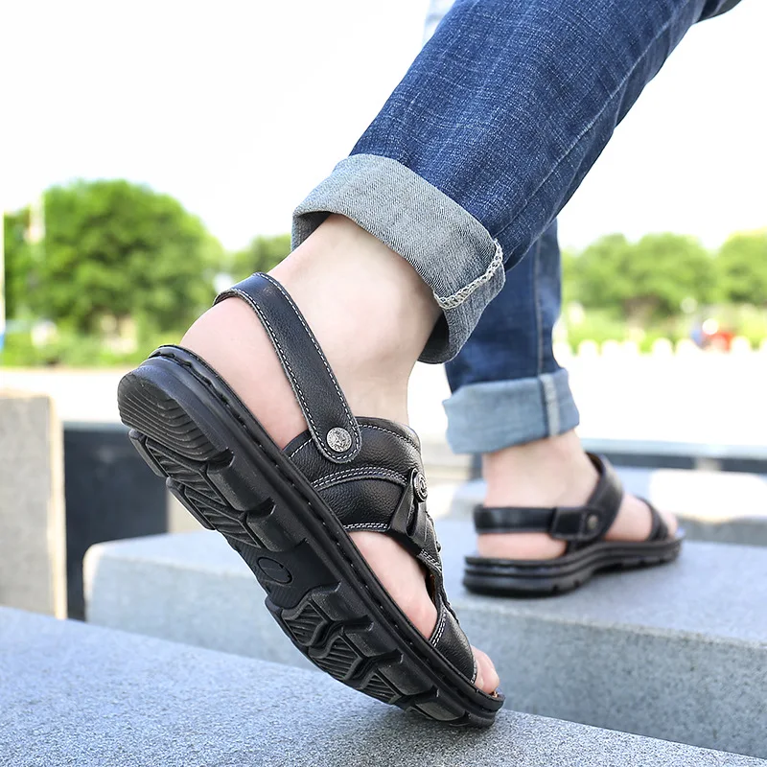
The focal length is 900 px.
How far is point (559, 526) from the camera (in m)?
1.267
